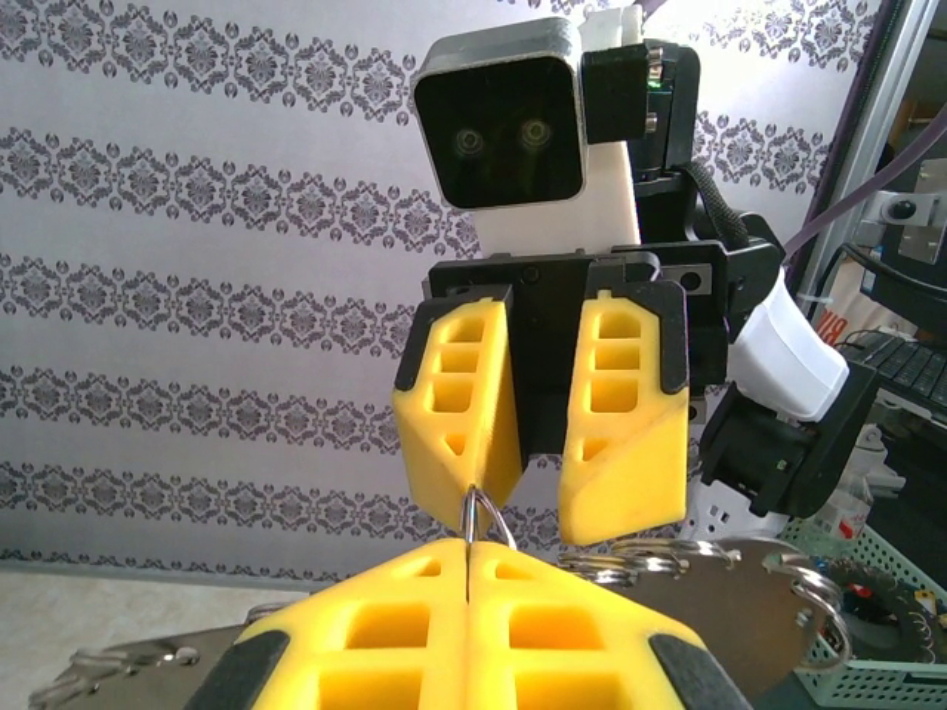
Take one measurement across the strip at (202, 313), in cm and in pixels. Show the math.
True span ≈ 6.6 cm
Edge pixels: (200, 335), (207, 280)
Span in pixels = sqrt((207 - 200)^2 + (335 - 280)^2) = 55 px
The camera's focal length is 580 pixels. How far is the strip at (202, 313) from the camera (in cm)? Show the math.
Distance = focal length * true span / span in pixels = 580 * 6.6 / 55 = 69.6 cm
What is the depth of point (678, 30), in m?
0.619
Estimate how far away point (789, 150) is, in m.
0.674
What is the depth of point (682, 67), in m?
0.240
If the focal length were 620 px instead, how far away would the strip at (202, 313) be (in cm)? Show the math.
Distance = focal length * true span / span in pixels = 620 * 6.6 / 55 = 74.4 cm
